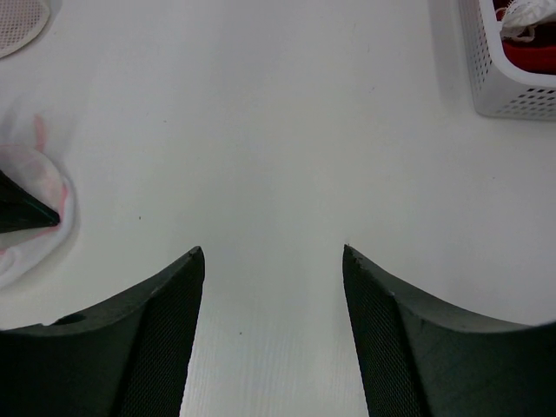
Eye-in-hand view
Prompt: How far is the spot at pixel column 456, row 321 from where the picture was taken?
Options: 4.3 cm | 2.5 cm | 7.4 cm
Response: 7.4 cm

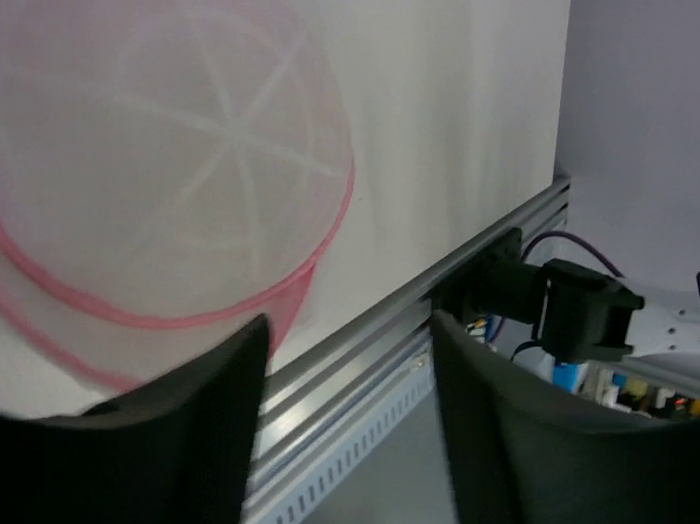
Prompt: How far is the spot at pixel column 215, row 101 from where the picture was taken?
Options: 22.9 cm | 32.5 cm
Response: 22.9 cm

